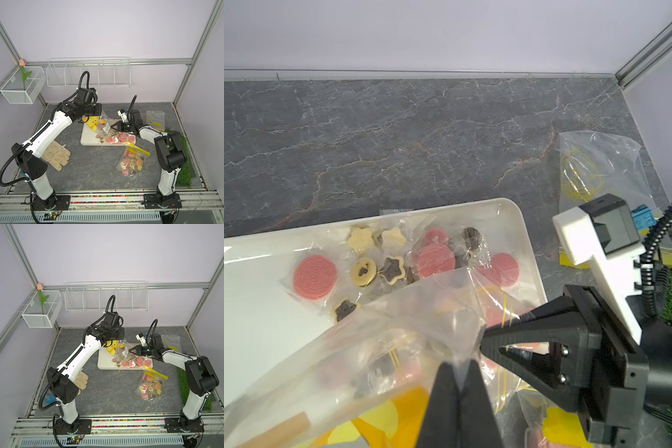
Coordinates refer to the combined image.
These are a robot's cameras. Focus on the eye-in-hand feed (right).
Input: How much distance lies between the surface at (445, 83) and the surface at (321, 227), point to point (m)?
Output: 0.288
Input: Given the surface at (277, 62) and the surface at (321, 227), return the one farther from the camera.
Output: surface at (277, 62)
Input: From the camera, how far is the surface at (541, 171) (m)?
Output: 0.484
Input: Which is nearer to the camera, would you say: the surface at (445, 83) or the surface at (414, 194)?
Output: surface at (414, 194)
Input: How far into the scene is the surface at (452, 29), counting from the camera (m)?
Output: 0.417
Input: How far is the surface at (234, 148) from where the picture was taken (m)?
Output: 0.351
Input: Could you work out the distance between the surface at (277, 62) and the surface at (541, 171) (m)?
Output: 0.413
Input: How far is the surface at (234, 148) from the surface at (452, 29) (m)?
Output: 0.322
